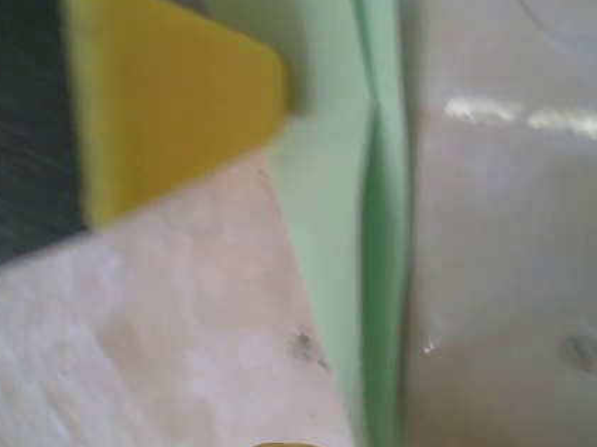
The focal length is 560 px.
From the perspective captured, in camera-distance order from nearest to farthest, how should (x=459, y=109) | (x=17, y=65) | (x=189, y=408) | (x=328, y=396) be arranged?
(x=17, y=65) → (x=459, y=109) → (x=328, y=396) → (x=189, y=408)

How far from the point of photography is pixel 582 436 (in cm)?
7.8

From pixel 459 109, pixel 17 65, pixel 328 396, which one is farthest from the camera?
pixel 328 396

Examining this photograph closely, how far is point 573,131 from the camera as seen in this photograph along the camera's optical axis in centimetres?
7.6

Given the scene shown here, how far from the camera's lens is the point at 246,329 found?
0.406 feet

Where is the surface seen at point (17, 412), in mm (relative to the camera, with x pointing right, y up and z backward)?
(-121, -82, -230)

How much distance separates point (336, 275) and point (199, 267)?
0.138 feet

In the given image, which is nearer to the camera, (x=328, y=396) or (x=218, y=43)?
(x=218, y=43)

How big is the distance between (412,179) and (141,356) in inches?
3.94

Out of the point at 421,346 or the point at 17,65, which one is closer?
the point at 17,65

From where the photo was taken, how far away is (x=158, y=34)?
74 mm

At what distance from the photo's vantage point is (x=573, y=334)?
0.08 m

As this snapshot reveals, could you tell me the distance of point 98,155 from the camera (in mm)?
68

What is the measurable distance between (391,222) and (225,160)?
0.03m

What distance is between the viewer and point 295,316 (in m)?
0.11

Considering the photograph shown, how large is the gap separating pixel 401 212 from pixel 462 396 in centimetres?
3.2

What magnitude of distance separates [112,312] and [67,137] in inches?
4.26

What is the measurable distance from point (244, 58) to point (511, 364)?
0.06 metres

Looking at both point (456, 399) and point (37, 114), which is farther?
point (456, 399)

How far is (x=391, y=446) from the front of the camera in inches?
3.91

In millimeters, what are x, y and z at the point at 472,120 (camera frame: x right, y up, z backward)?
(26, 15, -85)

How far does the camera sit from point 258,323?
0.12 metres

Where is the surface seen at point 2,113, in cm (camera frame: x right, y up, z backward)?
(-3.5, 1.3, -6.4)
